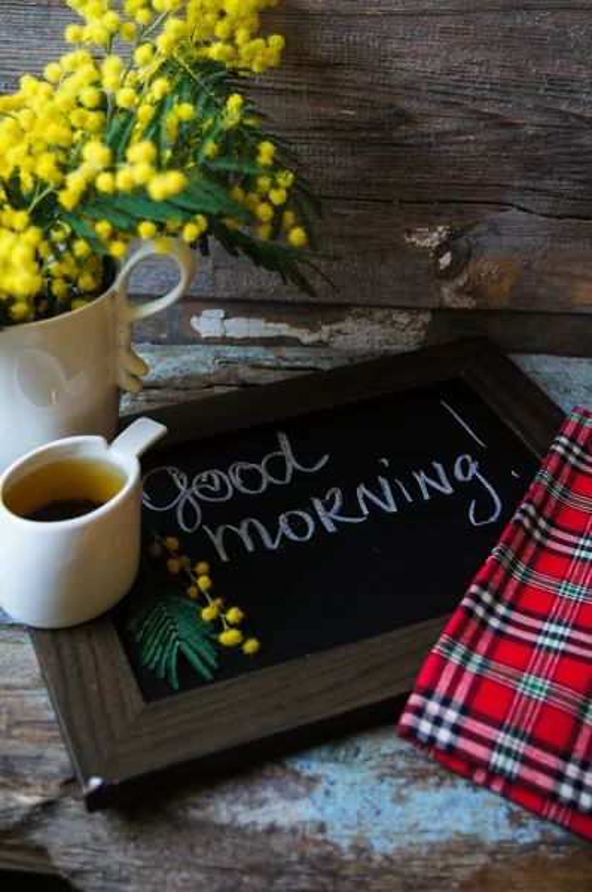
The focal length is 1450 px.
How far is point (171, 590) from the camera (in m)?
0.71
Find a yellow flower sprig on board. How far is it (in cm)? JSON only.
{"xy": [180, 614], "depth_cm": 69.5}
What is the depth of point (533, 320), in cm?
91.0
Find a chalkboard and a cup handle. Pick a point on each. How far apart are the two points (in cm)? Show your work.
Chalkboard: at (305, 558), depth ~ 73.3 cm
Cup handle: at (140, 312), depth ~ 72.4 cm
Offset in the image plane ~ 14.9 cm
Depth offset = 73.3 - 72.4 = 0.9 cm
Total distance = sqrt(offset in the image plane**2 + depth offset**2) = sqrt(14.9**2 + 0.9**2) = 14.9 cm
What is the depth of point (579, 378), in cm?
90.2
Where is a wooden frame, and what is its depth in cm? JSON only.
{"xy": [290, 687], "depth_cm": 66.1}
